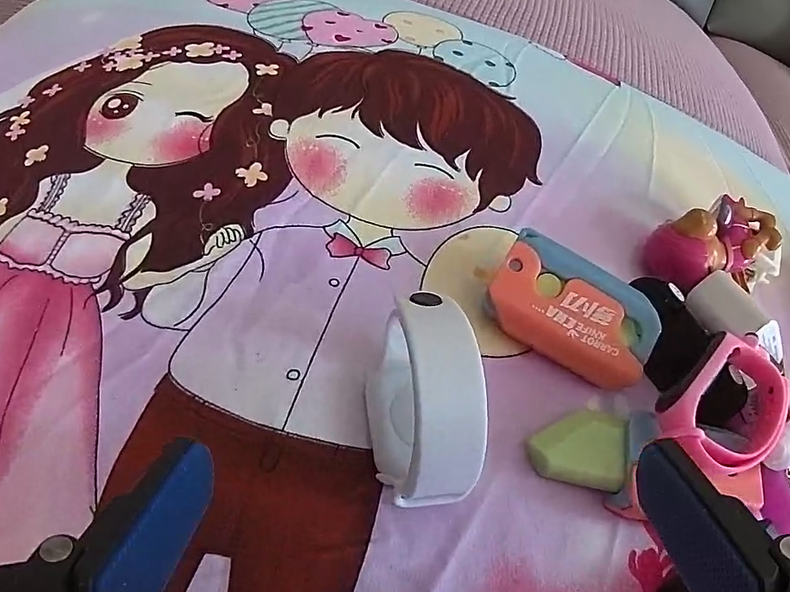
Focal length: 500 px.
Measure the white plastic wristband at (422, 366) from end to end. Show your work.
Real size ≈ 6.3 cm
Edges: (415, 291), (436, 505)
Size in pixels = sqrt((436 - 415)^2 + (505 - 291)^2) = 215 px
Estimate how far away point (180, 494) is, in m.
0.09
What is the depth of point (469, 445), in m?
0.13
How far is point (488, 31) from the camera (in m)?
0.35
